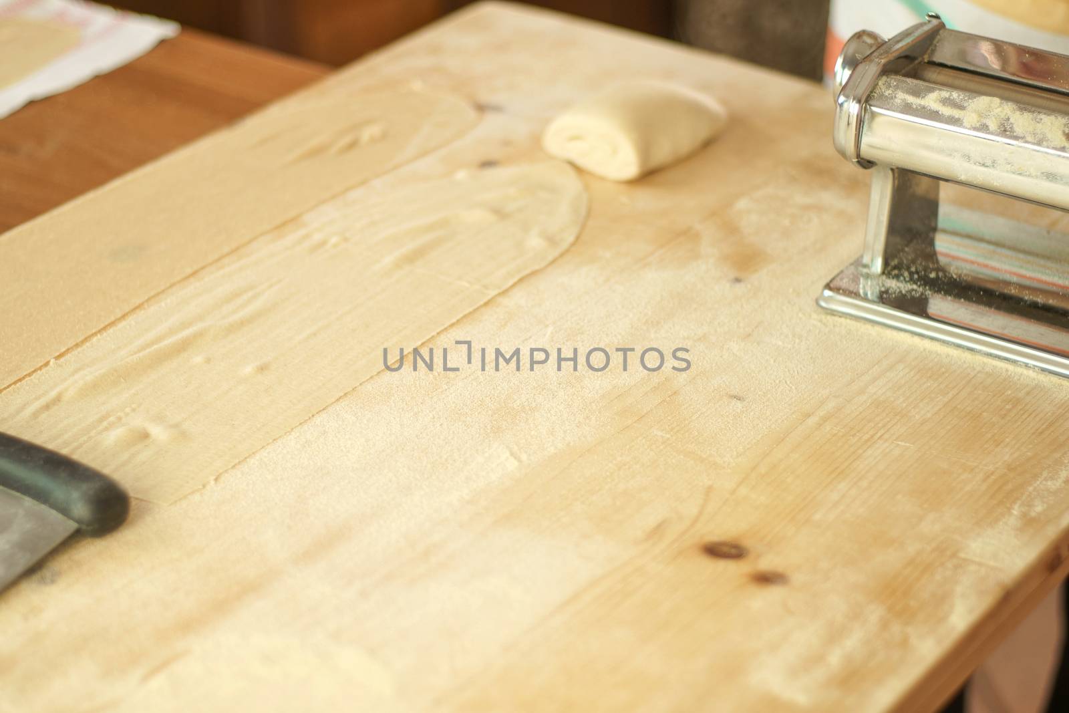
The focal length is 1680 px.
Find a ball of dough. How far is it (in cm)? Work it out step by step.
Location: (634, 129)
Edge pixels: (542, 144), (726, 112)
Span in the image = sqrt((726 - 542)^2 + (144 - 112)^2) = 187 px
Real span: about 11.5 cm
Depth = focal length * real span / span in the image = 1680 * 11.5 / 187 = 103.3 cm
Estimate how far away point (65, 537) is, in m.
0.772
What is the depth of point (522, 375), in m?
0.867
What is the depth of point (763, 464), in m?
0.810
